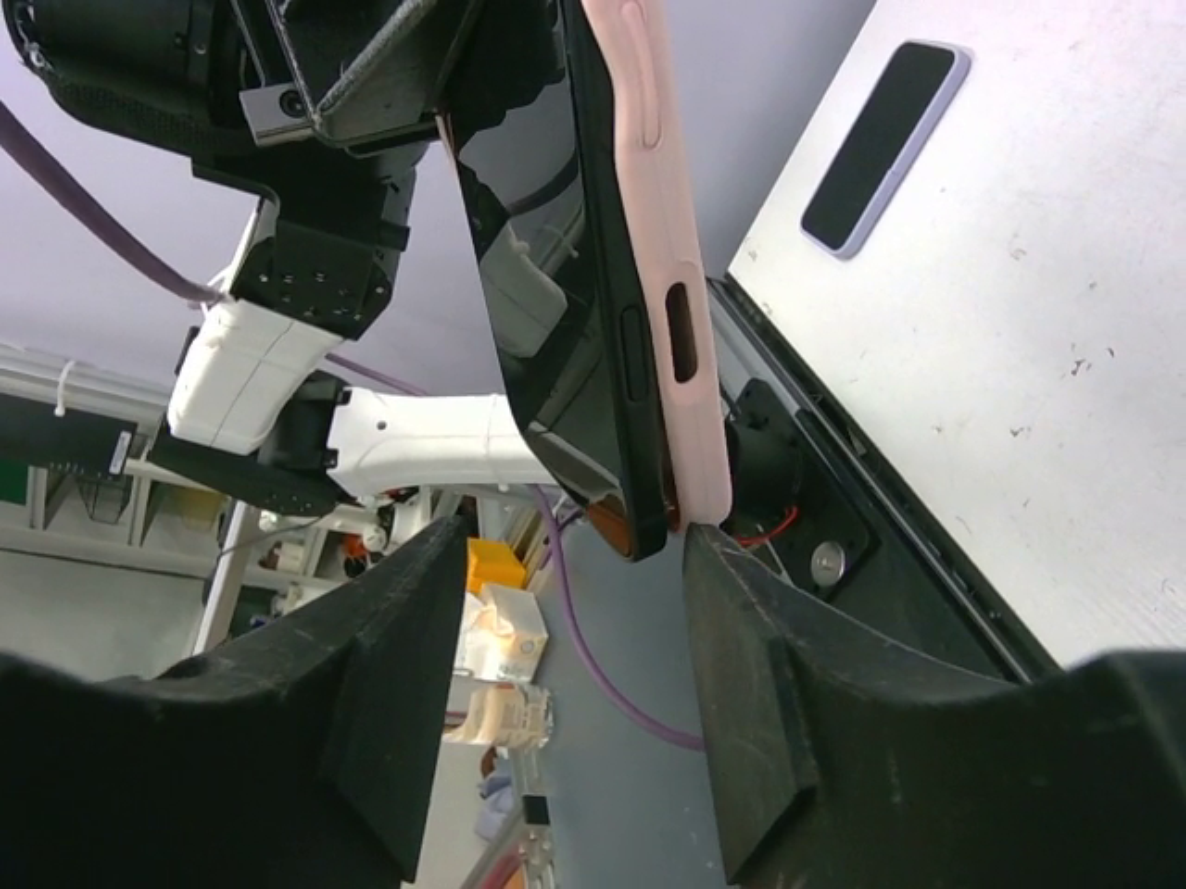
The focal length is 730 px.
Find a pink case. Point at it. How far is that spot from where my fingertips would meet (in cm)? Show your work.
Where the fingertips would meet: at (574, 534), depth ≈ 14.9 cm
Pink case: at (627, 26), depth ≈ 9.4 cm
Ahead = object depth - fingertip depth = 9.4 - 14.9 = -5.5 cm
Right of the fingertips ≈ 0.8 cm
Down from the fingertips ≈ -7.3 cm
Total distance = √(ahead² + right² + down²) = √((-5.5)² + 0.8² + (-7.3)²) = 9.2 cm
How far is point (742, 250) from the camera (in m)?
0.677
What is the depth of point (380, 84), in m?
0.131
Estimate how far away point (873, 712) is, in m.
0.057
